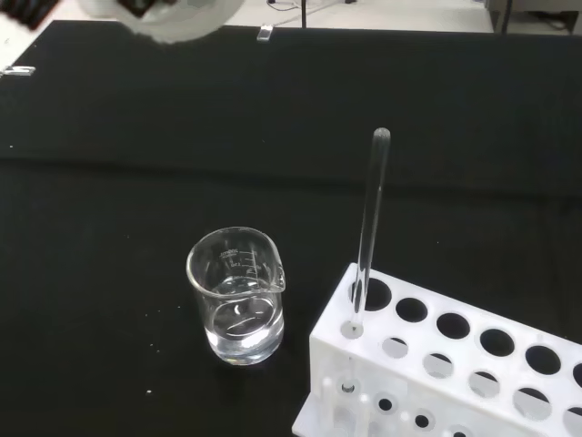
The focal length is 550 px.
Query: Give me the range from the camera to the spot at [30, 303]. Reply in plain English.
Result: 50.6 cm or so.
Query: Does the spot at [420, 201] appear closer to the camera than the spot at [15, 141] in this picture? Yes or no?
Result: Yes
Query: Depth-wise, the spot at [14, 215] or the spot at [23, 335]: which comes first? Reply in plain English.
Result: The spot at [23, 335], I think.
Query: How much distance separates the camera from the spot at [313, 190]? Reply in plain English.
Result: Looks like 59.1 cm.
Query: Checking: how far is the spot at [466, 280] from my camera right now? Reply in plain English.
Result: Somewhere near 50.1 cm.
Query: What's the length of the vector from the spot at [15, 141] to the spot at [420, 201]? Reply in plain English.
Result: Straight line: 48.1 cm.
